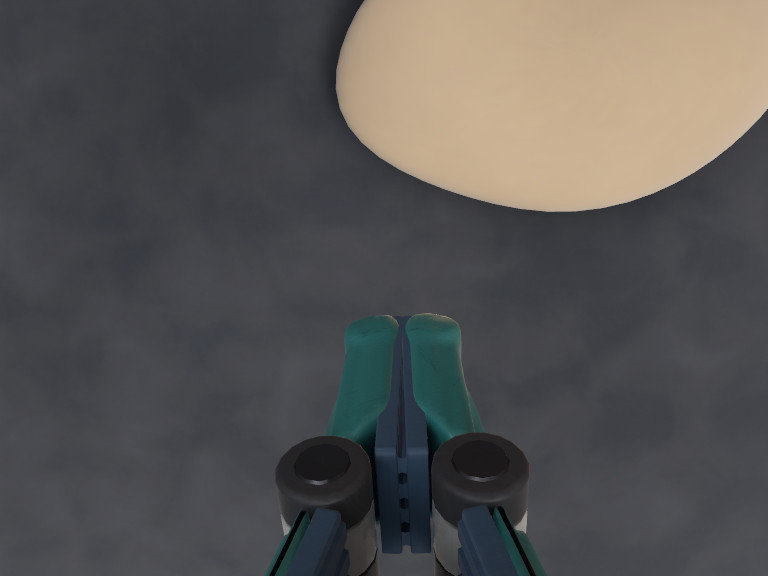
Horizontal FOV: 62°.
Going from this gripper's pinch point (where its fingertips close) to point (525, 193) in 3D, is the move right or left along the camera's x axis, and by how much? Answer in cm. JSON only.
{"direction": "right", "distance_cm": 6.1}

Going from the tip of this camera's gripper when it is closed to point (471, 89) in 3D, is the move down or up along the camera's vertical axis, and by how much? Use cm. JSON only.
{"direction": "up", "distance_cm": 11.0}

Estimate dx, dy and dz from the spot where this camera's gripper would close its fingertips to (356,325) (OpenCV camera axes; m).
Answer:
(-0.010, -0.015, 0.002)

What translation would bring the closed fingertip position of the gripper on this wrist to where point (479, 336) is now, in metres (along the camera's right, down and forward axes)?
(0.048, 0.004, 0.215)

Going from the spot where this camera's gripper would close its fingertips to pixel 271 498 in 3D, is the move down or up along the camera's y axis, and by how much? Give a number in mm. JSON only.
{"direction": "down", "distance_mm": 98}

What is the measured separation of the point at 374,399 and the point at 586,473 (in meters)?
0.286

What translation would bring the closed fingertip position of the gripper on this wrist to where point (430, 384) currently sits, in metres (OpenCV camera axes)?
(0.004, -0.005, -0.018)

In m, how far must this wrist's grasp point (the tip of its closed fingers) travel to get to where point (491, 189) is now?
0.181

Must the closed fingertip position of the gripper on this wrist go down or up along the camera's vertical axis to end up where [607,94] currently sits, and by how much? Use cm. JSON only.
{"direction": "up", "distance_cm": 10.7}

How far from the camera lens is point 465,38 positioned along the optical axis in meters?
0.280

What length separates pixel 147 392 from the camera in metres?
0.361

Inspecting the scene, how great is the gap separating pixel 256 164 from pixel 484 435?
0.866ft

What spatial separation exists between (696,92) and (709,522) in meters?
0.238

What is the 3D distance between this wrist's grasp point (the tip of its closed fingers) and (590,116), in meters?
0.195

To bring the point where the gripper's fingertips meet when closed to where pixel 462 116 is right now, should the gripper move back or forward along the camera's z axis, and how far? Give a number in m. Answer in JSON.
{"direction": "forward", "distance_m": 0.151}

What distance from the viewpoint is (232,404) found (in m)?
0.361

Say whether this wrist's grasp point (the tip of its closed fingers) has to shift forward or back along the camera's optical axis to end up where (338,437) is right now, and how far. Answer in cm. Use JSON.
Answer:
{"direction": "back", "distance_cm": 3.0}

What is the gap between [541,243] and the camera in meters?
0.339

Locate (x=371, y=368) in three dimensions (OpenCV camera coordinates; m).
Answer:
(-0.002, 0.015, 0.122)

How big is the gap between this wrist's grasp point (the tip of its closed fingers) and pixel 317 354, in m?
0.224
